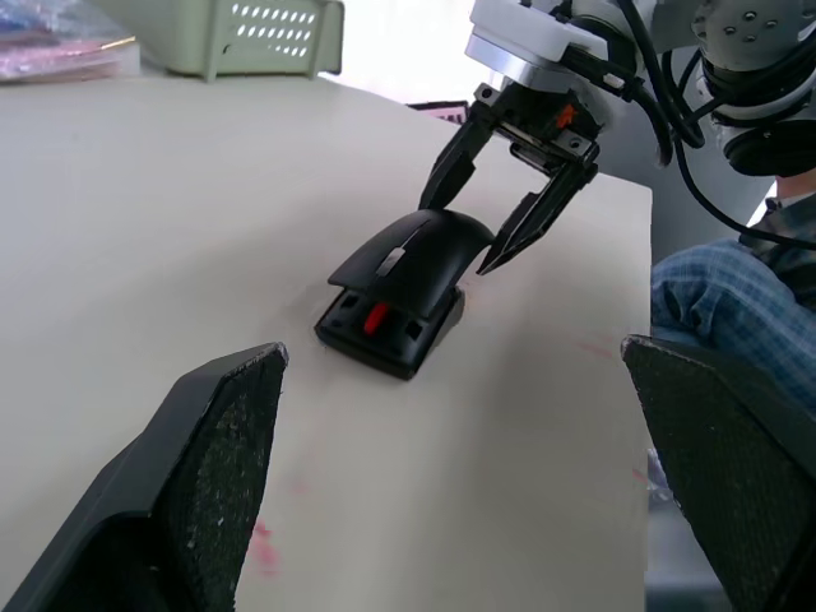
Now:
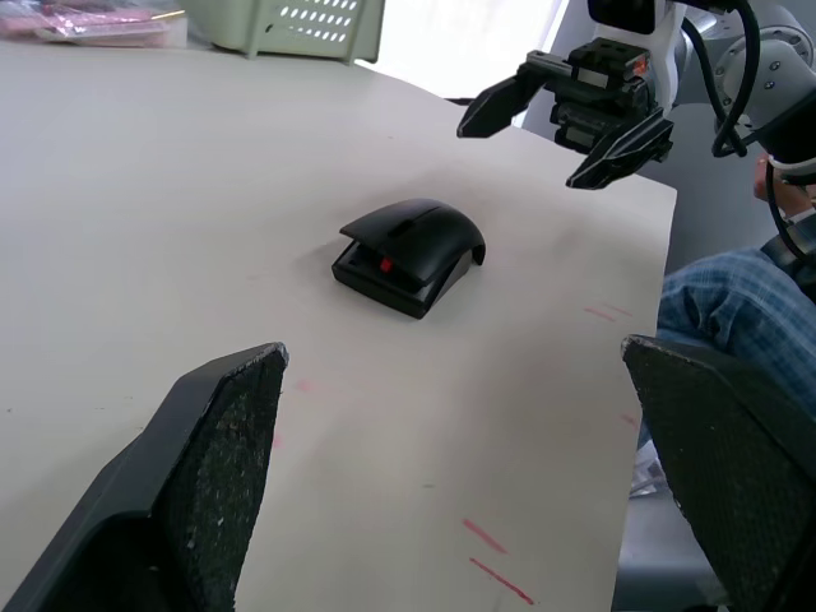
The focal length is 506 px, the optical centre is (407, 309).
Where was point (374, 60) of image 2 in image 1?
[337, 72]
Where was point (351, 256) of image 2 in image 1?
[336, 314]
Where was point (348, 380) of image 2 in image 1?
[345, 468]
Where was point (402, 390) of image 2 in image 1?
[402, 472]
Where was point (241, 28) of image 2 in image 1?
[197, 51]
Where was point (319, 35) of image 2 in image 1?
[279, 50]
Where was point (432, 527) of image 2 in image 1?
out of view
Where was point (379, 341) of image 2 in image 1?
[372, 412]
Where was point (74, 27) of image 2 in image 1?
[18, 66]
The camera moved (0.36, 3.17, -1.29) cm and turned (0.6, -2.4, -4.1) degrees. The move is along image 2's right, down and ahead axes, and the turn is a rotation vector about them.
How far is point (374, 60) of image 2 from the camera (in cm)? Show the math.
Match in image 1: (337, 72)
Lens distortion: small
With the camera's turn undone = (337, 72) rotated by (-0.6, 2.4, 4.1) degrees = (376, 76)
Disparity in y = 76 − 60 = 16 px
Pixels from centre = 76 − 309 = -233 px
Depth = (focal length × move down − pixels from centre × move ahead) ÷ disparity = (506 × 3.17 − (-233) × (-1.29)) ÷ 16 = (1604.02 − 300.57) ÷ 16 = 1303.45 ÷ 16 = 81.5 cm
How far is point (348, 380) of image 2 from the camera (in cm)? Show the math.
Match in image 1: (345, 468)
Lens distortion: small
With the camera's turn undone = (345, 468) rotated by (-0.6, 2.4, 4.1) degrees = (355, 469)
Disparity in y = 469 − 380 = 89 px
Pixels from centre = 469 − 309 = 160 px
Depth = (focal length × move down − pixels from centre × move ahead) ÷ disparity = (506 × 3.17 − 160 × (-1.29)) ÷ 89 = (1604.02 − (-206.4)) ÷ 89 = 1810.42 ÷ 89 = 20.3 cm
